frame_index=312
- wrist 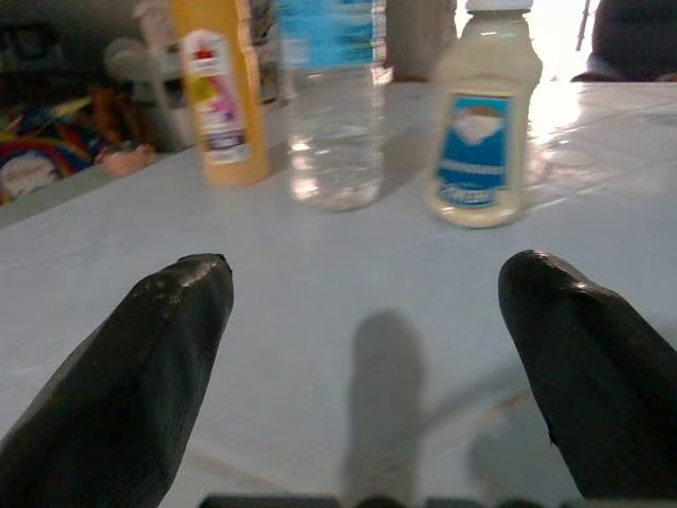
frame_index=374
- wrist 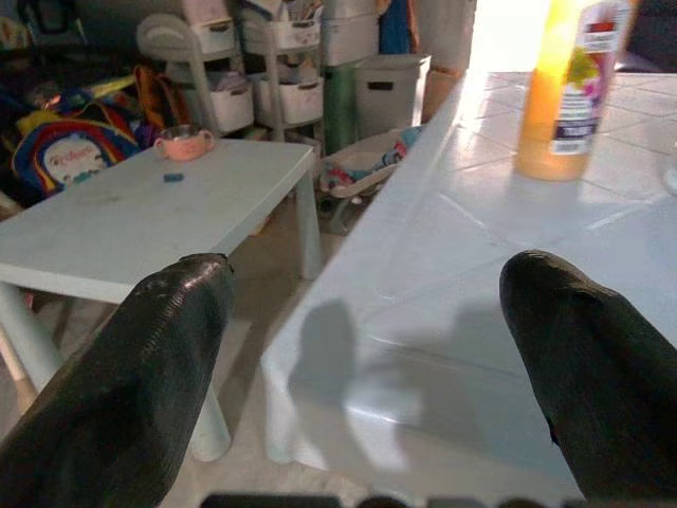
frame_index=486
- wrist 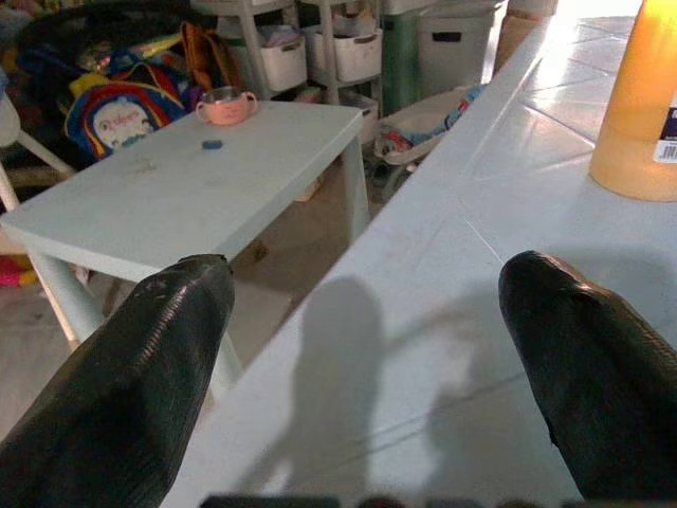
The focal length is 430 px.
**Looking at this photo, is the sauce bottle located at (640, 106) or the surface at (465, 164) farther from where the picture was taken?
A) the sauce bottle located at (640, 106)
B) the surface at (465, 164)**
B

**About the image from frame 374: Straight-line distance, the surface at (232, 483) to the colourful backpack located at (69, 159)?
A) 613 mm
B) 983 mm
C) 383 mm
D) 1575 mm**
B

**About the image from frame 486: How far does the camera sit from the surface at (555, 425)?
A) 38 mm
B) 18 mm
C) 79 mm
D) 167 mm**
C

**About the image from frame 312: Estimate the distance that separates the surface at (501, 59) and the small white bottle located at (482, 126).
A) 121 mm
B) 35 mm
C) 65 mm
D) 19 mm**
B

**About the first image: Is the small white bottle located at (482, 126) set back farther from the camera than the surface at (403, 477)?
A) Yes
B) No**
A

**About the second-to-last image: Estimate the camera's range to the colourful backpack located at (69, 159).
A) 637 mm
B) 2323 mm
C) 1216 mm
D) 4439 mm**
C

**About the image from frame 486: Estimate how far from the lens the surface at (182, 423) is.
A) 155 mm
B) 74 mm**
B

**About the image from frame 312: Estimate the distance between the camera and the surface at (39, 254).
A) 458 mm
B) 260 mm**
B

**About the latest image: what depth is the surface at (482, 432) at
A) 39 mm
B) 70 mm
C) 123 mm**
C

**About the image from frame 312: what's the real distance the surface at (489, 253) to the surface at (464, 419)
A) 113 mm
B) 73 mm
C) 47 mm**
A

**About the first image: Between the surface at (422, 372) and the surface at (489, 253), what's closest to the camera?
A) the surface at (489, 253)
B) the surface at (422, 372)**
B

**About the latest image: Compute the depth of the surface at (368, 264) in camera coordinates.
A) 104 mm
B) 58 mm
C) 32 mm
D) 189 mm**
D

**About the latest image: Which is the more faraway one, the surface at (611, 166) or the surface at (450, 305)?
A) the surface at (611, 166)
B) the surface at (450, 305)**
A

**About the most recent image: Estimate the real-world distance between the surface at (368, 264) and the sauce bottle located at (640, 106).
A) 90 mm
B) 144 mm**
B

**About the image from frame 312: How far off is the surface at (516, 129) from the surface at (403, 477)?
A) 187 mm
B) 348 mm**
A

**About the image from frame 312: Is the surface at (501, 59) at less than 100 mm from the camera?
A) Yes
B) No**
B

